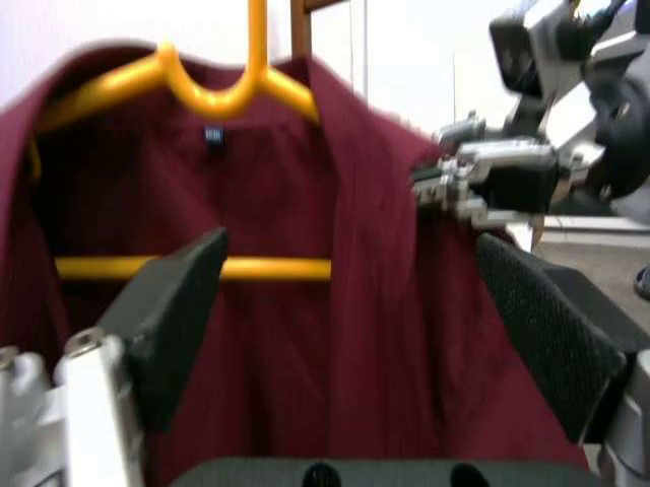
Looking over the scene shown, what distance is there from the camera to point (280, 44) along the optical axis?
0.88 metres

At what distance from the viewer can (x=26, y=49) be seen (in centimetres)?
48.4

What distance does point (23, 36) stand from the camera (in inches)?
19.01

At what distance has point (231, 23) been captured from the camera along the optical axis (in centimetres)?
75.9

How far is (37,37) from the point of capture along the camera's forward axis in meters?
0.49
